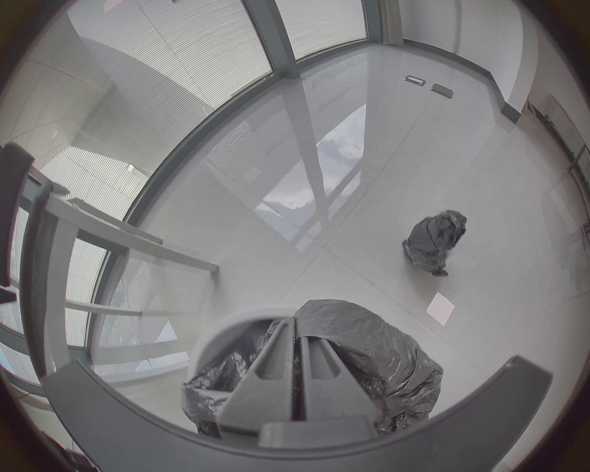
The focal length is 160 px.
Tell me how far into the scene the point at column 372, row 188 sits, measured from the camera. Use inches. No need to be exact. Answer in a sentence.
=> Looking through the camera, the point at column 372, row 188 is about 15 inches away.
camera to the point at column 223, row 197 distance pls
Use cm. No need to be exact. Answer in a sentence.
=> From the lens, the point at column 223, row 197 is about 53 centimeters away.
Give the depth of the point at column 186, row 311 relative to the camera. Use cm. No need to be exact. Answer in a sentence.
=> Measured from the camera, the point at column 186, row 311 is 42 centimeters away.
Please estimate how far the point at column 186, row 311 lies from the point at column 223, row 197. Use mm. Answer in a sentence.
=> Measured point to point, the point at column 186, row 311 and the point at column 223, row 197 are 401 millimeters apart.
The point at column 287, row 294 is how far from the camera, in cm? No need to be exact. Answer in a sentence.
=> The point at column 287, row 294 has a depth from the camera of 36 centimeters.
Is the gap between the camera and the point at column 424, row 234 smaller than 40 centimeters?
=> yes
